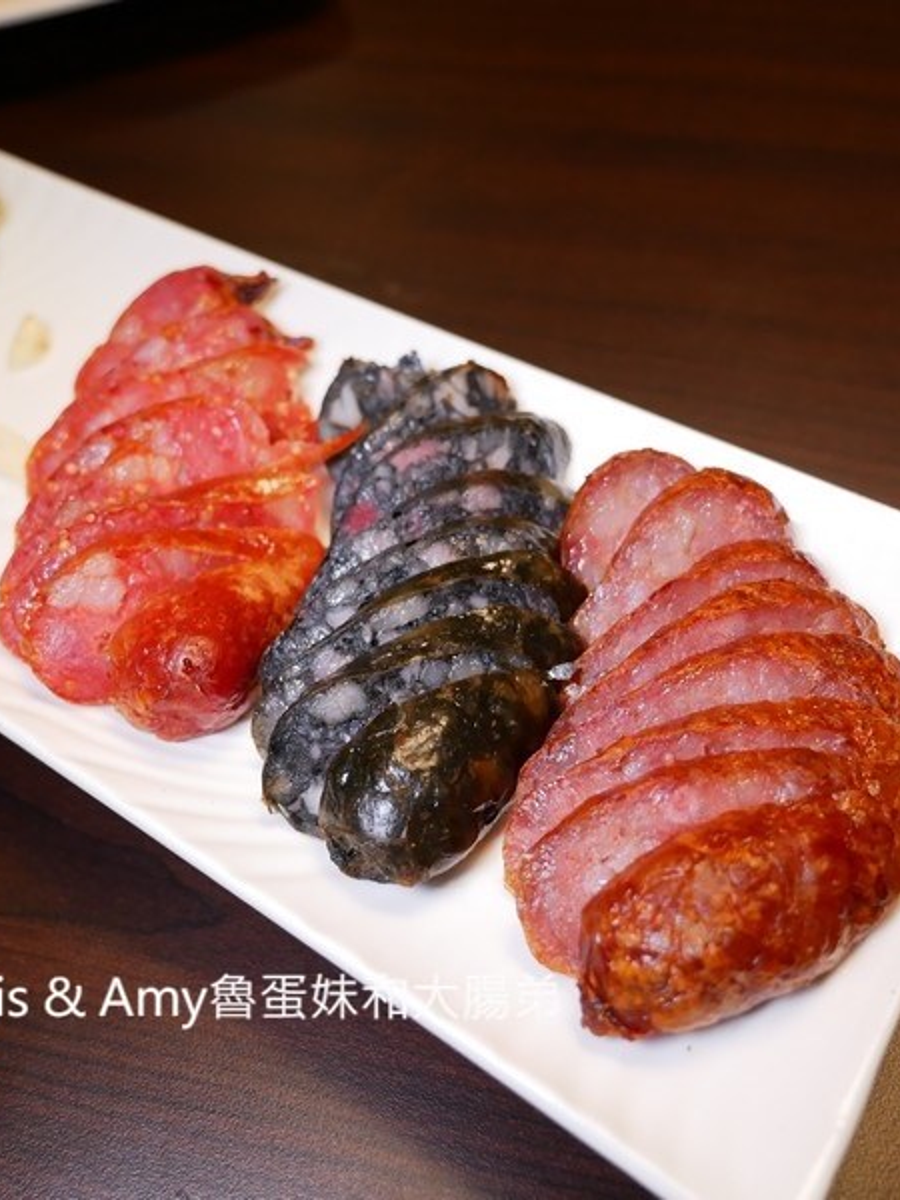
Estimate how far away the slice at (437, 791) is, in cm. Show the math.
Edge pixels: (343, 872), (541, 675)
Real span ≈ 4.5 cm
Span in the image = √((541 − 343)² + (872 − 675)²) = 279 px
Focal length ≈ 1200 px
Depth = focal length × real span / span in the image = 1200 × 4.5 / 279 = 19.4 cm
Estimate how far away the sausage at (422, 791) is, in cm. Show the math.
Edge pixels: (343, 872), (541, 675)
Real span ≈ 4.5 cm
Span in the image = √((541 − 343)² + (872 − 675)²) = 279 px
Depth = focal length × real span / span in the image = 1200 × 4.5 / 279 = 19.4 cm
